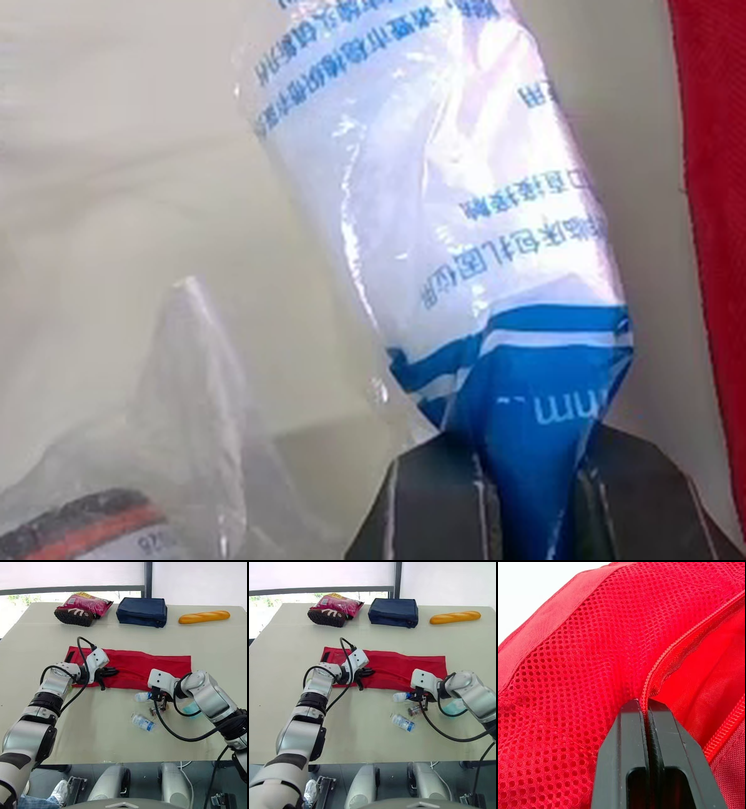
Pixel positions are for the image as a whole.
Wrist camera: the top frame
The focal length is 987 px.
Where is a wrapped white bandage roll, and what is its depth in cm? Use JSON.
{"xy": [445, 179], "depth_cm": 8.7}
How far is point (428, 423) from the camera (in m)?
0.089
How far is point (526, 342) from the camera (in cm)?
8.3
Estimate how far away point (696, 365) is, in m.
0.115
